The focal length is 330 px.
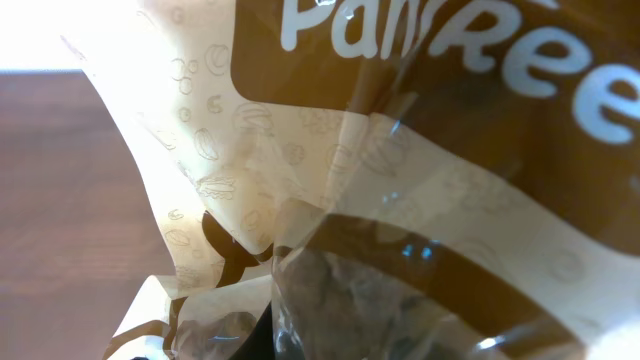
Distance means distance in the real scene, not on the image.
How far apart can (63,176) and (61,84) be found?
16.8cm

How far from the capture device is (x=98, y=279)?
0.440 meters

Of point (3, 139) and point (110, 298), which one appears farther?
point (3, 139)

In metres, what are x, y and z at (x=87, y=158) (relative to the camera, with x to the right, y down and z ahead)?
(-0.362, -0.033, 0.495)

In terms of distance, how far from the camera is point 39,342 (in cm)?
41.0

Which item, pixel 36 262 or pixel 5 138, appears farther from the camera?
pixel 5 138

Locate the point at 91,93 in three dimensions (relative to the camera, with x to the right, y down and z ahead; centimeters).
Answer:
(-38.3, -14.4, 53.3)

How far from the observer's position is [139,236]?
46.2 cm

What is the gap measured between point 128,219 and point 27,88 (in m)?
0.296

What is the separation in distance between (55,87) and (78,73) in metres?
0.042

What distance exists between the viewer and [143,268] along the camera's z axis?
1.473 feet

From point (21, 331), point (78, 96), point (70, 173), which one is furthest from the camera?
point (78, 96)

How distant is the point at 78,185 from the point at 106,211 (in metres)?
0.063

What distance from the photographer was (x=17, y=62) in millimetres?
522

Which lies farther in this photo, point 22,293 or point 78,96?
point 78,96

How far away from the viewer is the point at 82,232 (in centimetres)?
45.9

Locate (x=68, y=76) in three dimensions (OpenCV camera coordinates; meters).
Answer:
(-0.428, -0.175, 0.541)

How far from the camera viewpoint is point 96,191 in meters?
0.480

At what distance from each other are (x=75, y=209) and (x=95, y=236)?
2.12 inches

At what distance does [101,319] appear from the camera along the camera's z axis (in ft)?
1.390

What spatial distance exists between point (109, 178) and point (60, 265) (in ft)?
0.439

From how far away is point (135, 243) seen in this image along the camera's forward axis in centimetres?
45.9

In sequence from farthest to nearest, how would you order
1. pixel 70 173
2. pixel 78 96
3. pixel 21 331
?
pixel 78 96
pixel 70 173
pixel 21 331
